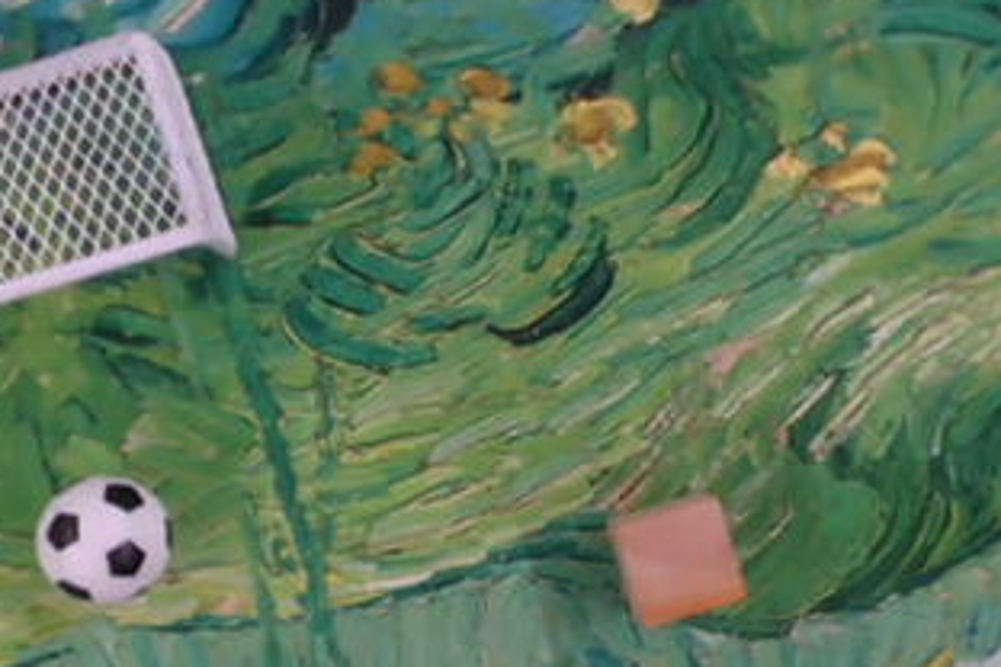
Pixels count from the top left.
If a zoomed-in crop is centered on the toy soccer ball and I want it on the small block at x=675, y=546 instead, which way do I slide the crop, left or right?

right

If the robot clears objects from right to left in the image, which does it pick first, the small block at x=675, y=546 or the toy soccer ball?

the small block

